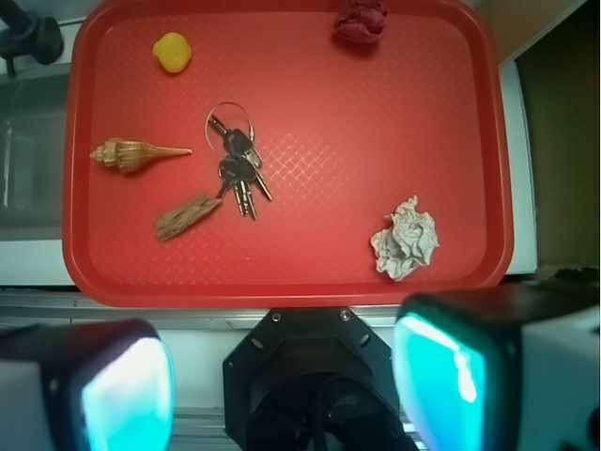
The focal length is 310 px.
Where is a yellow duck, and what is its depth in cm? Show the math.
Position in the image: (172, 50)
Edges: (161, 37), (185, 66)
Span in the image = sqrt((185 - 161)^2 + (66 - 37)^2) = 38 px
Real span: about 3.1 cm
Distance = focal length * real span / span in the image = 310 * 3.1 / 38 = 25.3 cm
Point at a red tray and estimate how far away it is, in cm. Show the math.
Position in the image: (301, 272)
Edges: (65, 154), (506, 154)
Span in the image = 506 - 65 = 441 px
Real span: about 40.5 cm
Distance = focal length * real span / span in the image = 310 * 40.5 / 441 = 28.5 cm
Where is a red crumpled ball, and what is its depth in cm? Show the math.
Position in the image: (360, 20)
Edges: (334, 22), (384, 22)
Span in the image = 384 - 334 = 50 px
Real span: about 4.5 cm
Distance = focal length * real span / span in the image = 310 * 4.5 / 50 = 27.9 cm
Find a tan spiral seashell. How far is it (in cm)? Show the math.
Position in the image: (131, 155)
Edges: (139, 169), (142, 141)
Span in the image = sqrt((142 - 139)^2 + (169 - 141)^2) = 28 px
Real span: about 2.4 cm
Distance = focal length * real span / span in the image = 310 * 2.4 / 28 = 26.6 cm
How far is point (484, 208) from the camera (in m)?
0.29
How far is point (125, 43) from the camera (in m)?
0.29
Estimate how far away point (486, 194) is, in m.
0.28
